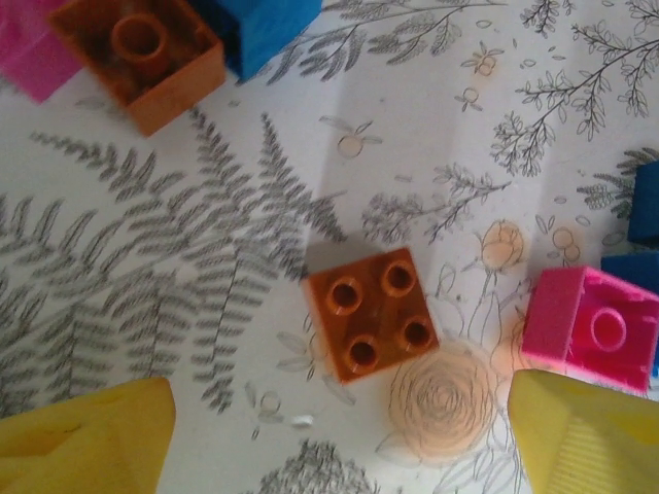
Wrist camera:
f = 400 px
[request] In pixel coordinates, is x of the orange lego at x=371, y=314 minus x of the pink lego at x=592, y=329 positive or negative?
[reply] negative
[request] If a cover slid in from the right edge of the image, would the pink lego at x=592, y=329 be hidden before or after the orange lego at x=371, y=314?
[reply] before
